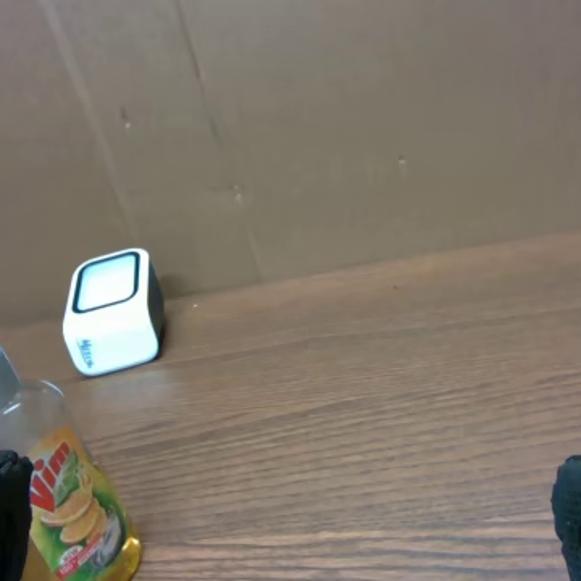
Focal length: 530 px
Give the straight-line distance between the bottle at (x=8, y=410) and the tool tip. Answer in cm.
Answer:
21.8
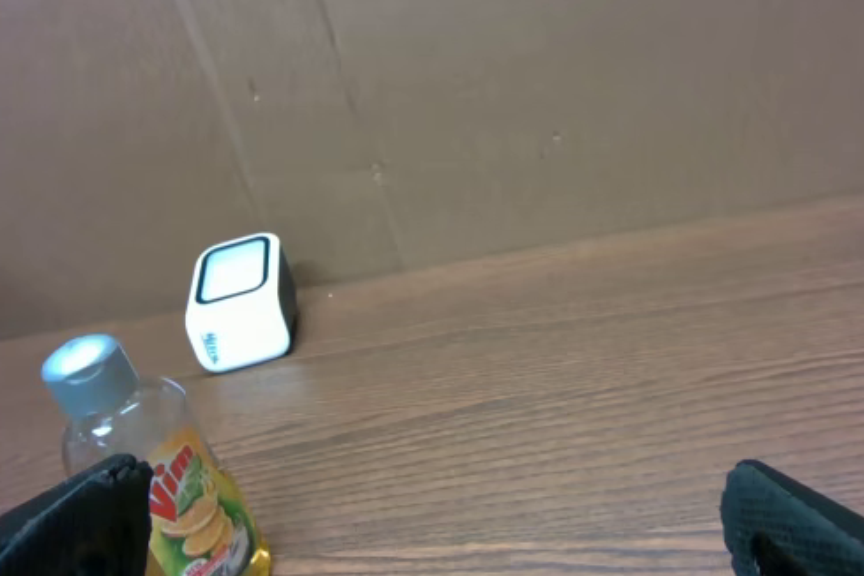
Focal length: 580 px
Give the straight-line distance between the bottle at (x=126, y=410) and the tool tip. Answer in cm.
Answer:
21.8
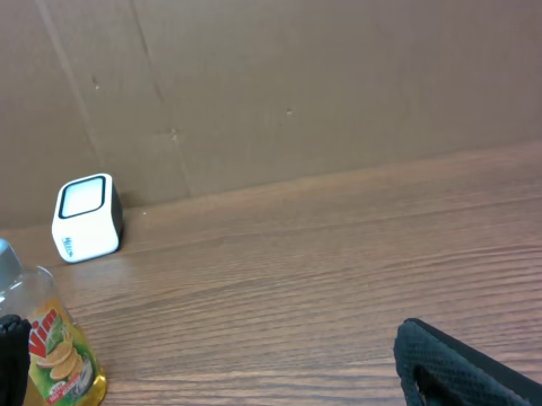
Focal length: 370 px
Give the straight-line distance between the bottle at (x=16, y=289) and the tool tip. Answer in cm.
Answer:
21.8
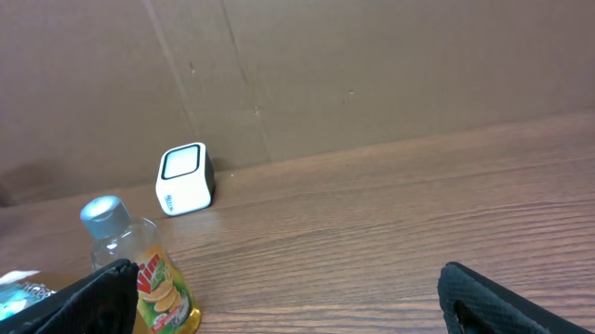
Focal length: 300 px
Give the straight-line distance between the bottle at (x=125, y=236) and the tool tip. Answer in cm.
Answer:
21.8
